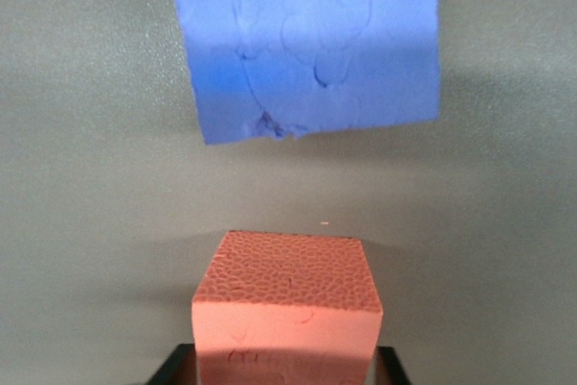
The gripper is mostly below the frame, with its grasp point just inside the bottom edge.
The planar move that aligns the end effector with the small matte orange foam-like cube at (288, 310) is 0.4 cm right and 4.2 cm up.
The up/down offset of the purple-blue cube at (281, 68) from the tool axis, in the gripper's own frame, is 10.8 cm up.
